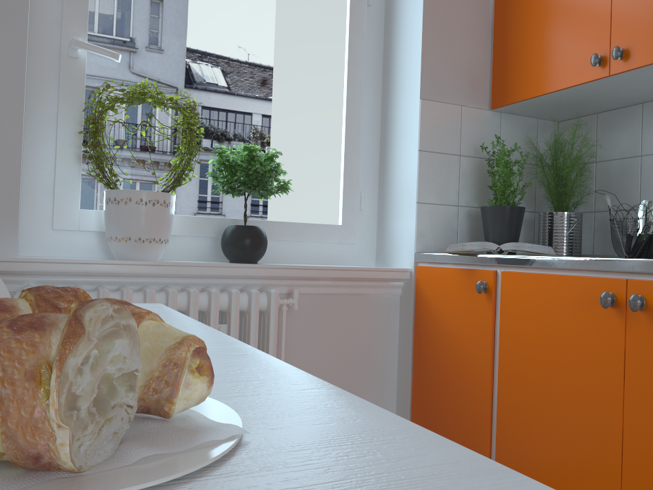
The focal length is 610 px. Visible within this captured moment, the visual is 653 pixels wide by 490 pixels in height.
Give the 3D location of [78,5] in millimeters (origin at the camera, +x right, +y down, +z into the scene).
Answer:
(-786, -761, 1910)

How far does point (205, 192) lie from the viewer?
2.11 meters

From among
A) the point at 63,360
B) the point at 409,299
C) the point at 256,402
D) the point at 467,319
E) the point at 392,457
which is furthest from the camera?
the point at 409,299

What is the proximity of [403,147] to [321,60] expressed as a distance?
0.45 metres

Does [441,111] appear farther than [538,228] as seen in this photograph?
No

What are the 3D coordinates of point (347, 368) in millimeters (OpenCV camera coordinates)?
(75, 437, 2168)

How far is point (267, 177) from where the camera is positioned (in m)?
2.08

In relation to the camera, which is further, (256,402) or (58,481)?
(256,402)

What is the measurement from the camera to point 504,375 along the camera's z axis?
1767mm

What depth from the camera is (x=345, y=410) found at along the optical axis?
309mm

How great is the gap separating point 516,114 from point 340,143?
70 cm

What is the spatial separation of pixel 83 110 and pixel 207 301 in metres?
0.68

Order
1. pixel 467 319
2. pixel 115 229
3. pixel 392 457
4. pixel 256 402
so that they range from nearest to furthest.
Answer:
1. pixel 392 457
2. pixel 256 402
3. pixel 115 229
4. pixel 467 319

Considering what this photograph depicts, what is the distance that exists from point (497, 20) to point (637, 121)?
24.5 inches

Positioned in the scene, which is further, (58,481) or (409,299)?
(409,299)

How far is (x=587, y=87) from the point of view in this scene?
78.7 inches

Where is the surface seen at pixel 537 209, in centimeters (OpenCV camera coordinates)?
(83, -14, 244)

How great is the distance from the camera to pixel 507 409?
1.75 m

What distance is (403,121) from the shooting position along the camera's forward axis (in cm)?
229

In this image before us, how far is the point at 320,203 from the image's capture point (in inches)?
90.8

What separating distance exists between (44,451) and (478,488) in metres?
0.14

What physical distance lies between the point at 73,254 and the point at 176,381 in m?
1.83

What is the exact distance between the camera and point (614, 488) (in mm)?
1437
